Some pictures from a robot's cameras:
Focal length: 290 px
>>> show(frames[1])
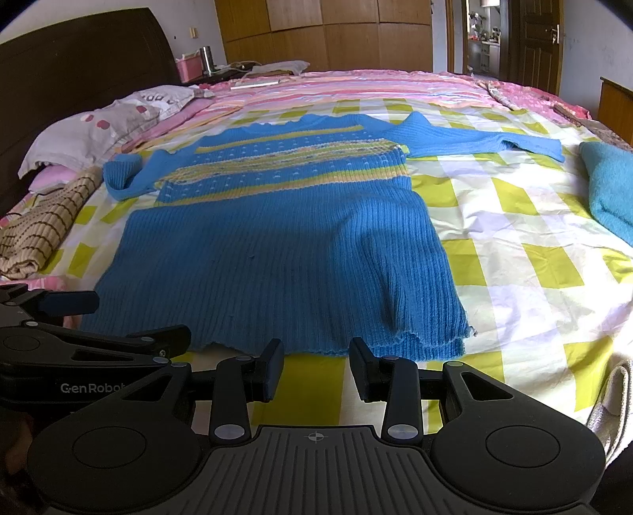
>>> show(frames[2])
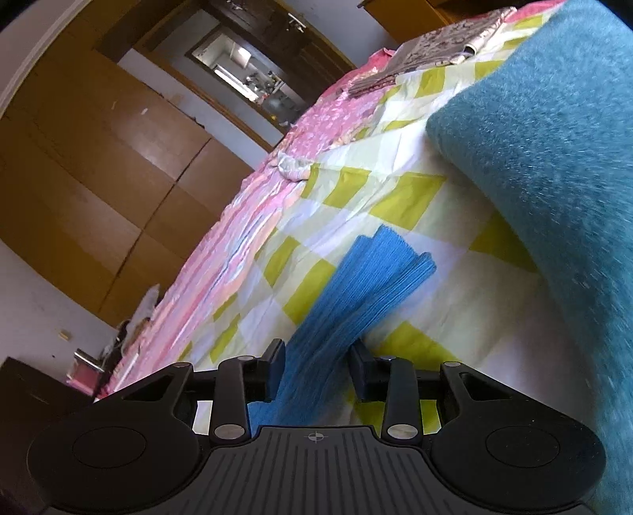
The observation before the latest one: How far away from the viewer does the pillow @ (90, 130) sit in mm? It's roughly 468 mm from the lens.
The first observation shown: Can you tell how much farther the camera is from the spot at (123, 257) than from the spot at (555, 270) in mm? Around 42 mm deeper.
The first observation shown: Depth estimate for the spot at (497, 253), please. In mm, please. Estimated at 225 mm.
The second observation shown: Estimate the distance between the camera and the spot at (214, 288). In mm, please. About 452 mm from the camera.
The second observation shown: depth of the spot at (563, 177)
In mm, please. About 66 mm.
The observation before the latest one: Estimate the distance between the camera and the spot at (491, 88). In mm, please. 715 mm.
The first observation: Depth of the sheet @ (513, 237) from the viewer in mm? Around 236 mm.
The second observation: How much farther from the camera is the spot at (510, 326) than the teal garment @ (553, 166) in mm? About 35 mm further away.
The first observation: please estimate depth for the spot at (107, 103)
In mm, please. Roughly 797 mm from the viewpoint.
